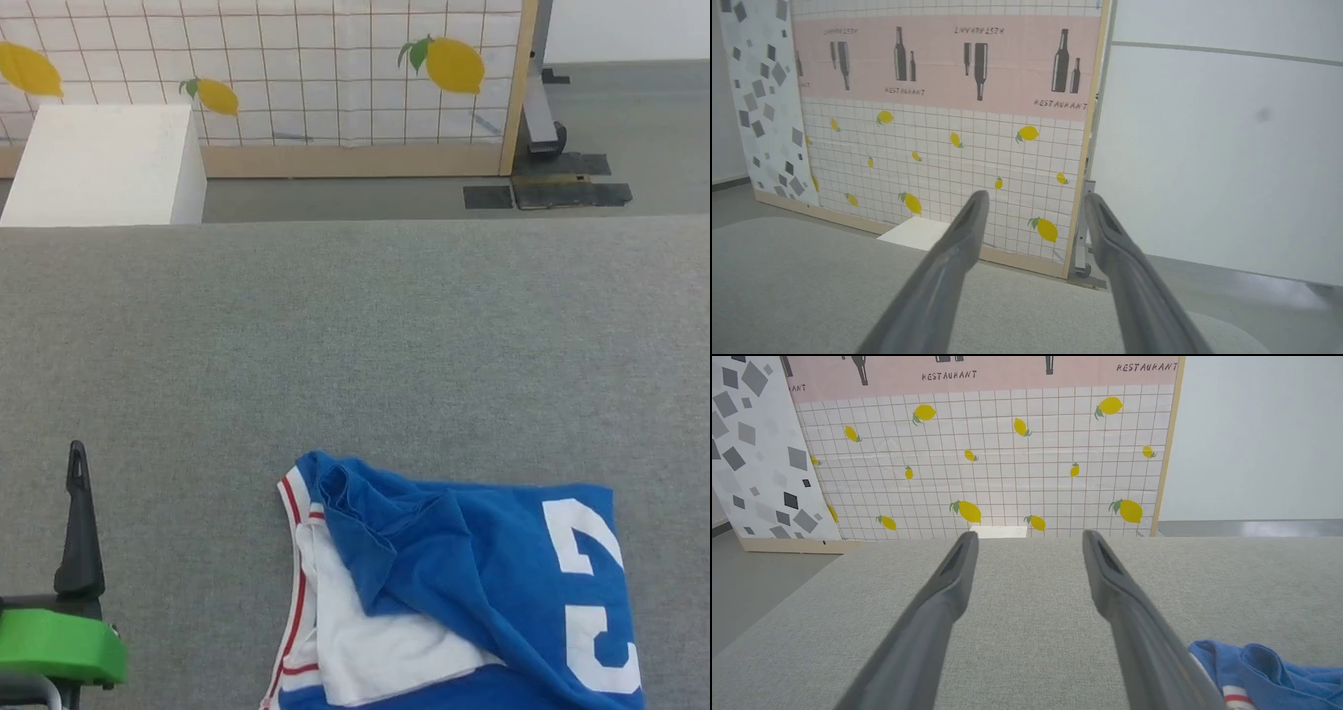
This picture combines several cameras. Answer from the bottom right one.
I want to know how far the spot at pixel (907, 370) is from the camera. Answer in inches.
About 30.9 in
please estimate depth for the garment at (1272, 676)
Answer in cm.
About 18.5 cm
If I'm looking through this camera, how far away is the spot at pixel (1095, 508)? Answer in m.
About 0.973 m
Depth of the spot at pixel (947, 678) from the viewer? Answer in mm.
About 241 mm
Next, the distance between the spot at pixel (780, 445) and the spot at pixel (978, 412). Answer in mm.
About 789 mm
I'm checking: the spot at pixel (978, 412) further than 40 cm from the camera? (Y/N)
Y
